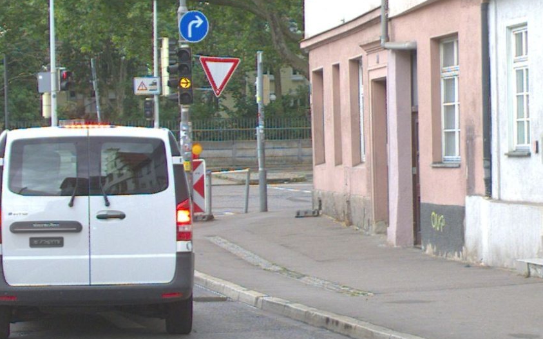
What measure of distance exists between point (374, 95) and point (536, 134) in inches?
435

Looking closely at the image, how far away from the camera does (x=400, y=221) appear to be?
36.1 meters

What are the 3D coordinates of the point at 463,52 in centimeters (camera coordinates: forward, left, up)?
(3166, -276, 167)

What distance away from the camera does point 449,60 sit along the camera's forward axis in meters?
31.7

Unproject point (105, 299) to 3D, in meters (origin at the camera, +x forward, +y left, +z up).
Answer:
(18.77, 1.40, -1.10)

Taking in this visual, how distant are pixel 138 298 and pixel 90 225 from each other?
0.74 meters

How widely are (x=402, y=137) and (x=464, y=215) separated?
212 inches

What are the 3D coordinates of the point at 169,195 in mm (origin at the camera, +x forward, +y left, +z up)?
(18882, 872, -217)

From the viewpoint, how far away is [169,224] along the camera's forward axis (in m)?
18.9

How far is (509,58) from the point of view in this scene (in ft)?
93.6

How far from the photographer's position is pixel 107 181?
18.8 metres

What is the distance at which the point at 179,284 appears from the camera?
18.9m

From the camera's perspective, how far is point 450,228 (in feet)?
104

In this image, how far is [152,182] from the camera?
21287mm

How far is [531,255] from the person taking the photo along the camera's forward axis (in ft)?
88.8
